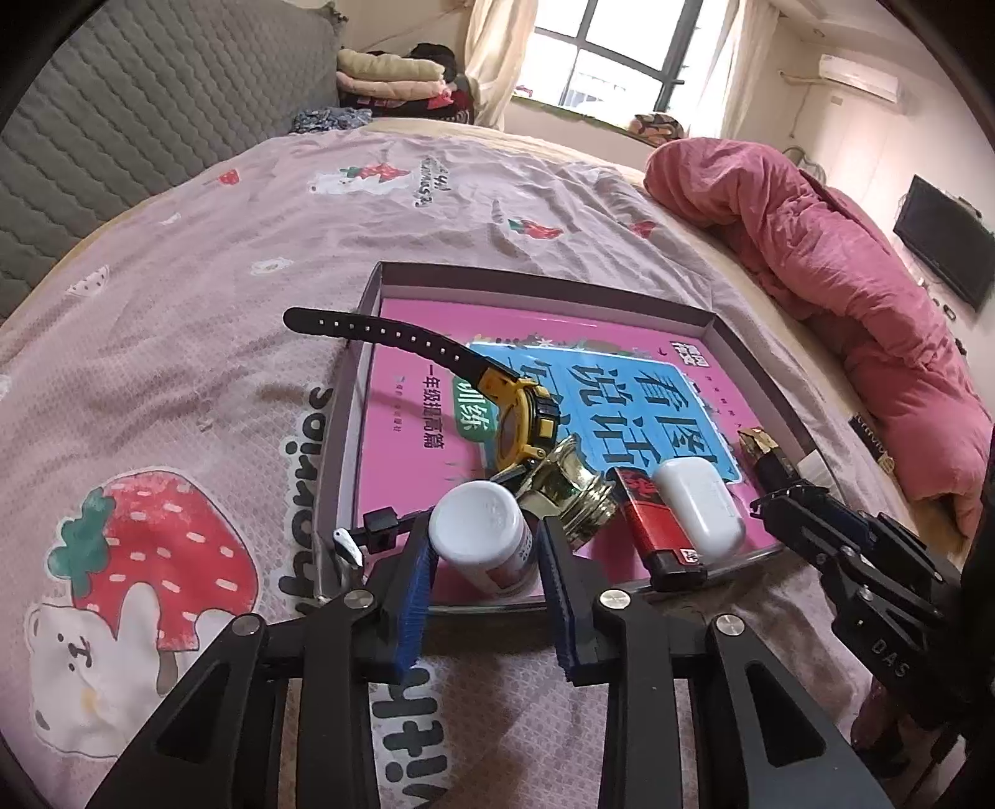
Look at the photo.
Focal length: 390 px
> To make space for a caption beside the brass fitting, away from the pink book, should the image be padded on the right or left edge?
Right.
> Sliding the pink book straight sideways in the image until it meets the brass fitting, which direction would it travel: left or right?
Right.
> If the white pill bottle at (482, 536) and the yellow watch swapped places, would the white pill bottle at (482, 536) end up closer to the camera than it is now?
No.
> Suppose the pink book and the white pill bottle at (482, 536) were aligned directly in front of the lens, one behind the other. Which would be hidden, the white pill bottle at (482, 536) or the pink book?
The pink book.
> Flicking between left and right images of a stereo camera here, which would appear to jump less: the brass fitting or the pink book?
The pink book.
